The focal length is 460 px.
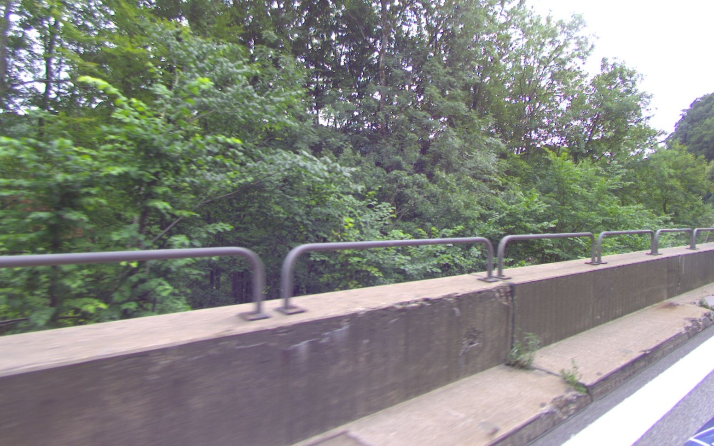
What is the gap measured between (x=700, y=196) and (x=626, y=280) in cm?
3717

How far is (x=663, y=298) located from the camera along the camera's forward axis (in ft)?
24.5

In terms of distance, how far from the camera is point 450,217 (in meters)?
13.1

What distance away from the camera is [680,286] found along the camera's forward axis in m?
8.09

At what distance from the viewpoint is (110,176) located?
681 centimetres

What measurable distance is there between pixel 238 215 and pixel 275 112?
2.72 m

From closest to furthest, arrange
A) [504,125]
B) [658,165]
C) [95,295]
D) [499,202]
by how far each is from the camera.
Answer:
[95,295]
[499,202]
[504,125]
[658,165]

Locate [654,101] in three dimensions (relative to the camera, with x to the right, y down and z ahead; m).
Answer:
(18.00, -7.12, 28.41)

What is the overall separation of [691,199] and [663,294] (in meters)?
36.8

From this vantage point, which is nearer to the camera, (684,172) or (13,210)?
(13,210)

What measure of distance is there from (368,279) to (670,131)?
28.2m

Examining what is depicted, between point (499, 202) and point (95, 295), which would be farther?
point (499, 202)

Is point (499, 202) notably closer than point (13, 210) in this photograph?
No

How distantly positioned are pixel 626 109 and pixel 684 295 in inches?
925

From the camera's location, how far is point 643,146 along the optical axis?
36.3 meters

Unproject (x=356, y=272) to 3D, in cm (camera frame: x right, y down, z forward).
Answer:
(-4, 104, 1005)

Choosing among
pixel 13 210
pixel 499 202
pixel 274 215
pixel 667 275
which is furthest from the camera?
pixel 499 202

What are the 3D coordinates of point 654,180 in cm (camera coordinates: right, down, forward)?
(2276, -318, 3610)

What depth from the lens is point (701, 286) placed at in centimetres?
906

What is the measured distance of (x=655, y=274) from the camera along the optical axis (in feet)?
23.3

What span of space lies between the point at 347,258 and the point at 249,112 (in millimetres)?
3846

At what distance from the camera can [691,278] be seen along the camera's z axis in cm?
855

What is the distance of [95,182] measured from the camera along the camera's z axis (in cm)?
673
